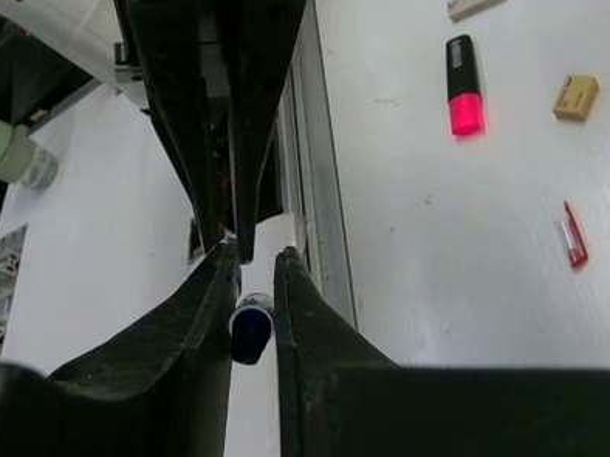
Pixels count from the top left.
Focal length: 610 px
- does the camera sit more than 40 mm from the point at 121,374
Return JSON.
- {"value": true}
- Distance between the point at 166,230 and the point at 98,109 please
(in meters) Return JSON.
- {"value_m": 0.347}
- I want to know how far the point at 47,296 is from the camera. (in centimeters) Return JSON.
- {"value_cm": 82.9}
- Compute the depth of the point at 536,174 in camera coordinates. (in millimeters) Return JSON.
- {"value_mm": 473}
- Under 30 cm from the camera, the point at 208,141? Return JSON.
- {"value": true}
